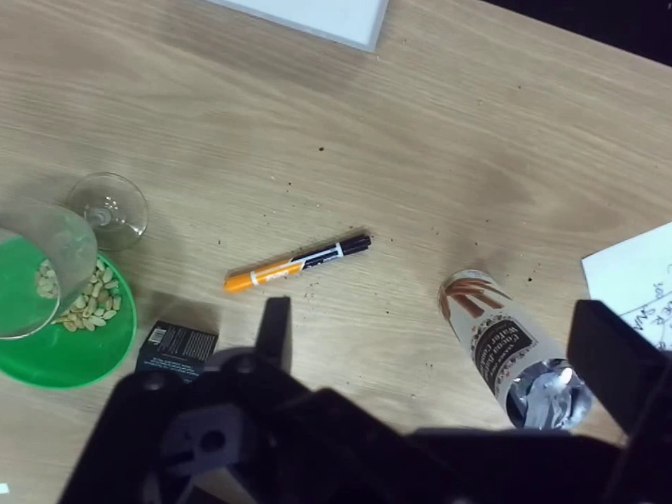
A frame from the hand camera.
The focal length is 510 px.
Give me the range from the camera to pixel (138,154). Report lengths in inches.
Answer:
19.9 in
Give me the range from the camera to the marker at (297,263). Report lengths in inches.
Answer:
20.7 in
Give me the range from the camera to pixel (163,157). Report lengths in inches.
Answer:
19.9 in
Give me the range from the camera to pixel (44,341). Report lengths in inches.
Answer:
20.9 in
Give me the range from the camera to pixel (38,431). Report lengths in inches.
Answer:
23.2 in
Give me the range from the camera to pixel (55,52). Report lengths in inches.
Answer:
18.7 in
